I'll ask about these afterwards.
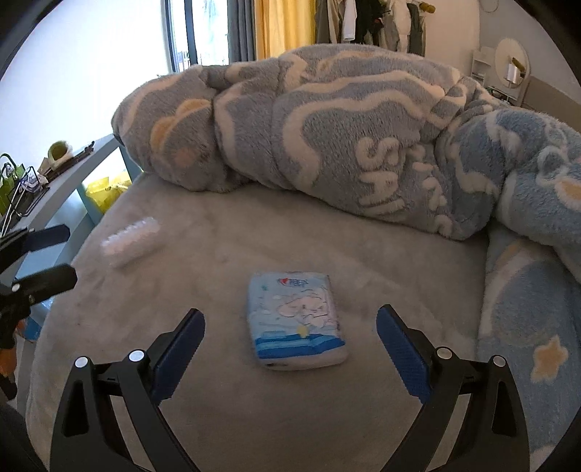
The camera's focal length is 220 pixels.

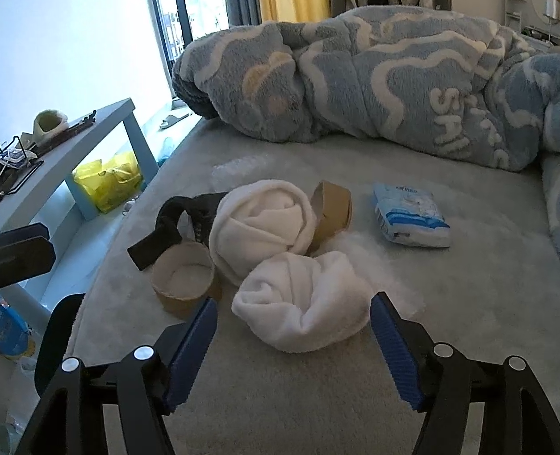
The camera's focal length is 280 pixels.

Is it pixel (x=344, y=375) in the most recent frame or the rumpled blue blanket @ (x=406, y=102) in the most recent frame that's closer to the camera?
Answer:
Pixel (x=344, y=375) in the most recent frame
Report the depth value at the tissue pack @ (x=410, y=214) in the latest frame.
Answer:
18 cm
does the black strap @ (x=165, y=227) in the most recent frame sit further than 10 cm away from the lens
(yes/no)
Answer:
Yes
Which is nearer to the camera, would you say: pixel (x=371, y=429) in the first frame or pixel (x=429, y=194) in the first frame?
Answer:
Pixel (x=371, y=429) in the first frame
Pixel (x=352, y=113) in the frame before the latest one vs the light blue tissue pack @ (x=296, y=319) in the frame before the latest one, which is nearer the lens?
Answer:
The light blue tissue pack @ (x=296, y=319) in the frame before the latest one
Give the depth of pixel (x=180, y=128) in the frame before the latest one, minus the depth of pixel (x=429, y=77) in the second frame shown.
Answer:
-6 cm
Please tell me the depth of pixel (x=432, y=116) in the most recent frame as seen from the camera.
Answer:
25 cm
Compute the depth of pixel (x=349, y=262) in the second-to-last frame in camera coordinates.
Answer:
19 cm
